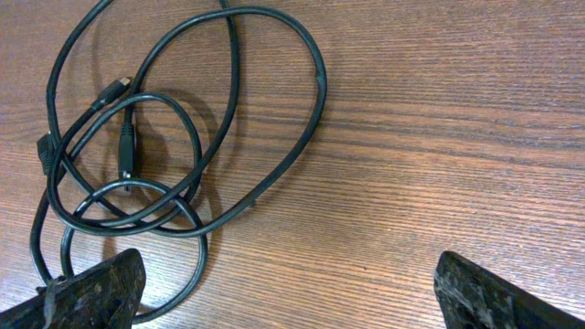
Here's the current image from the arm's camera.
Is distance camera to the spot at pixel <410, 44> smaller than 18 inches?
yep

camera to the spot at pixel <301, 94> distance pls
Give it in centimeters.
Maybe 19.6 centimeters.

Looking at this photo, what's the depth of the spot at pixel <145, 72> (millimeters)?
The camera is 238 millimeters from the spot at pixel <145, 72>.

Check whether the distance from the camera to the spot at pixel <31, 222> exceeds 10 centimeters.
yep

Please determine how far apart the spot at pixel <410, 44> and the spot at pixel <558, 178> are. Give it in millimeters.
Close to 106 millimeters.

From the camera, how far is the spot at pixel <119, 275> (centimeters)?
Estimated at 8.2 centimeters.

